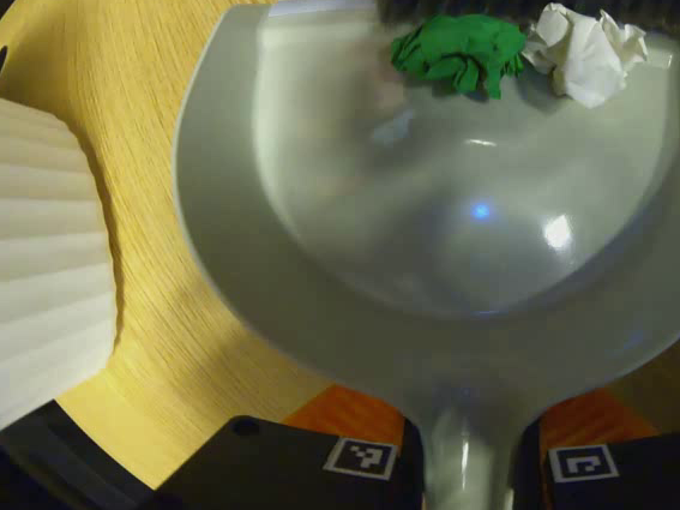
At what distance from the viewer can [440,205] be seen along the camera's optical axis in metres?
0.142

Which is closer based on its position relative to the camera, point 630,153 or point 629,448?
point 629,448

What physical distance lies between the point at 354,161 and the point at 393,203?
0.080ft

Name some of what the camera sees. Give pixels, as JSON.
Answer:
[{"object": "crumpled white paper wad", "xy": [591, 54]}, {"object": "crumpled green paper ball", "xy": [458, 54]}, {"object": "white ribbed garbage bin", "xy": [2, 235]}]

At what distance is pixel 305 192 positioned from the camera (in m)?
0.154

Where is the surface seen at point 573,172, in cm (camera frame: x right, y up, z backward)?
(8.9, 3.5, -12.4)

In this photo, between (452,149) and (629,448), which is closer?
(629,448)

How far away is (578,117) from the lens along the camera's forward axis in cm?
11.6

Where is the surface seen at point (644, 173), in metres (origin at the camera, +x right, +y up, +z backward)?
(0.120, 0.034, -0.114)

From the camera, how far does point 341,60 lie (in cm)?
13.3

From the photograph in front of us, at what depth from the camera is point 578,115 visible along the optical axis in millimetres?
116

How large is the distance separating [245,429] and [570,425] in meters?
0.081

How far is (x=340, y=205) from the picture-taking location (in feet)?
0.498

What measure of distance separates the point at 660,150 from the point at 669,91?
0.101 feet

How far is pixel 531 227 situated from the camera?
0.135m

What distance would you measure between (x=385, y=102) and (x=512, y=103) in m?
0.049

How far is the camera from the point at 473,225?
140 mm
